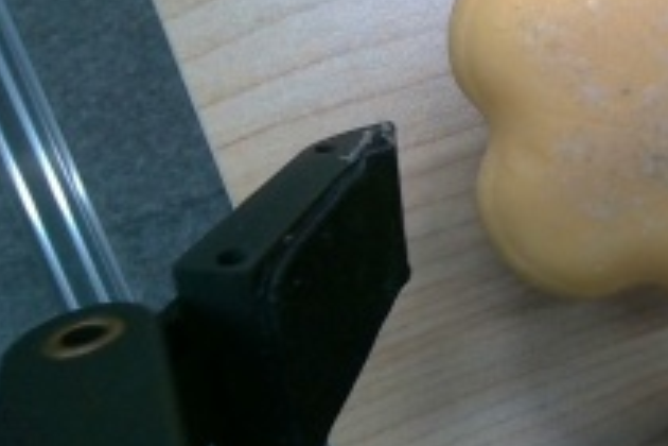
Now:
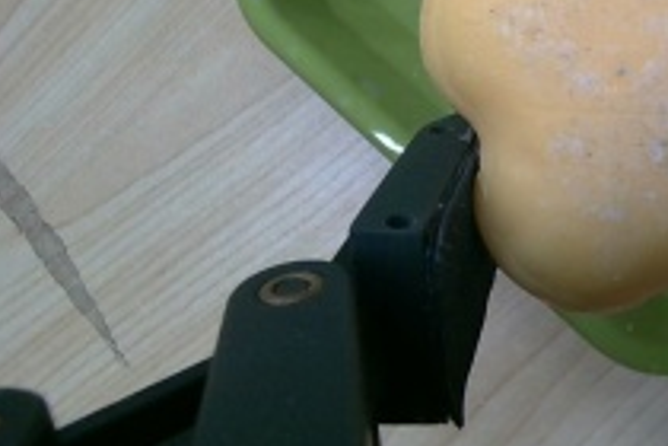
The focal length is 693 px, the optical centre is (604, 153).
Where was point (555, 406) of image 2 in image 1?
out of view
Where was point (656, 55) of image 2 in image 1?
moved
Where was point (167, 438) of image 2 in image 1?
on the gripper
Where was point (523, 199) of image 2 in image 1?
moved
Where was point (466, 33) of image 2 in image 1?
moved
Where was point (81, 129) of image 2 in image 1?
out of view
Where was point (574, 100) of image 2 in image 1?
moved
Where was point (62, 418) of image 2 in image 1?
out of view
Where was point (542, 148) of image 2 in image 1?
moved
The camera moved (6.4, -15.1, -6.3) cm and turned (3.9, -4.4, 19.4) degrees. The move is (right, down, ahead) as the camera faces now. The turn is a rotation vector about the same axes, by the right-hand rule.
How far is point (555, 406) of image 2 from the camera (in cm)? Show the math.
In image 1: out of view, so can't triangulate
Depth by eye ~ 17.0 cm
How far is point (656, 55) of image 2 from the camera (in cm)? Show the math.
In image 1: it moved, so can't triangulate
Depth by eye ~ 7.2 cm
